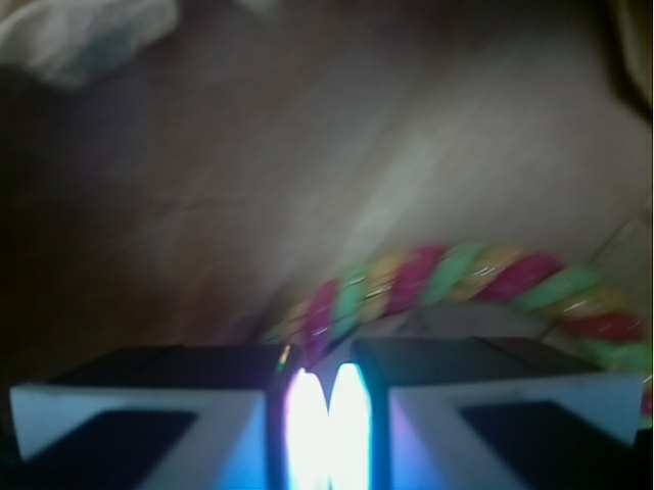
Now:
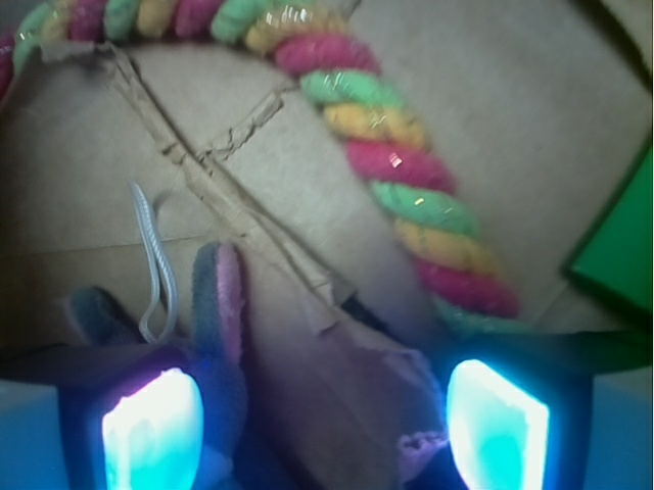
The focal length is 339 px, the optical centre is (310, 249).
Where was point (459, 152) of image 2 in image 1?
out of view
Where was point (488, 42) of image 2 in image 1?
out of view
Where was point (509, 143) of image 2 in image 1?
out of view
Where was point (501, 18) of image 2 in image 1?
out of view
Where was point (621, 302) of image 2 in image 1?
out of view
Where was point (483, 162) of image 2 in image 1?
out of view
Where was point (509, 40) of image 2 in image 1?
out of view
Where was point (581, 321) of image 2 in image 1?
out of view
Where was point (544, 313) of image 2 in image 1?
out of view
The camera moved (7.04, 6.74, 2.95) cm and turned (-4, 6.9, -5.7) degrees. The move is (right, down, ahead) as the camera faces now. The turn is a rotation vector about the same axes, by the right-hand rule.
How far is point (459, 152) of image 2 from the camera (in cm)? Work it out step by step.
In image 1: out of view, so can't triangulate
Estimated depth ~ 8.5 cm
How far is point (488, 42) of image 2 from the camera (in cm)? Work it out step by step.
In image 1: out of view, so can't triangulate
Estimated depth ~ 8.2 cm
